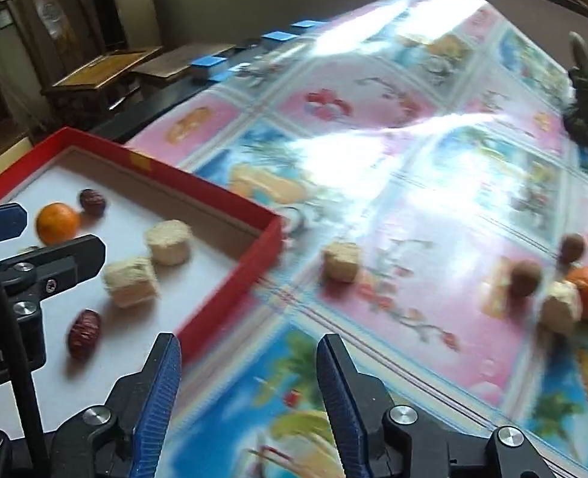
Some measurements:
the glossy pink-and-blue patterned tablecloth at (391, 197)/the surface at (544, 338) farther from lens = The glossy pink-and-blue patterned tablecloth at (391, 197)
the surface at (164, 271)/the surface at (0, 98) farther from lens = The surface at (0, 98)
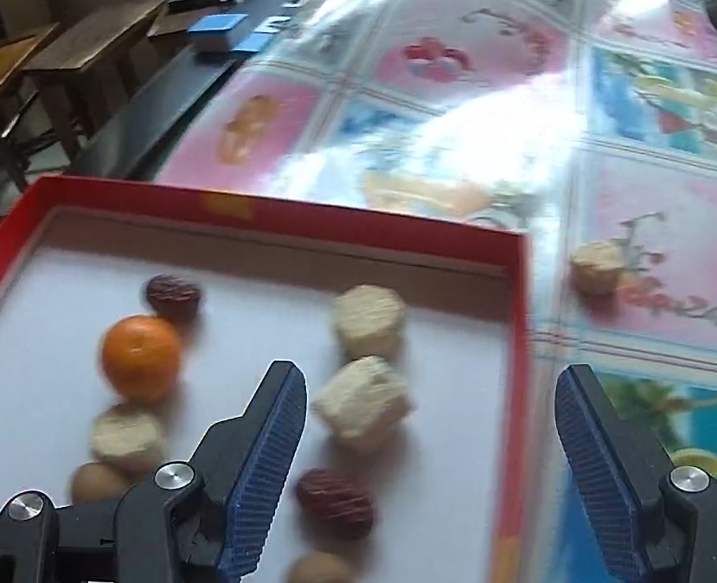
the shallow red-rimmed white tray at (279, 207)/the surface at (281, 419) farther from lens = The shallow red-rimmed white tray at (279, 207)
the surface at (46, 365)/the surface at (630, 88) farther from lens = The surface at (630, 88)
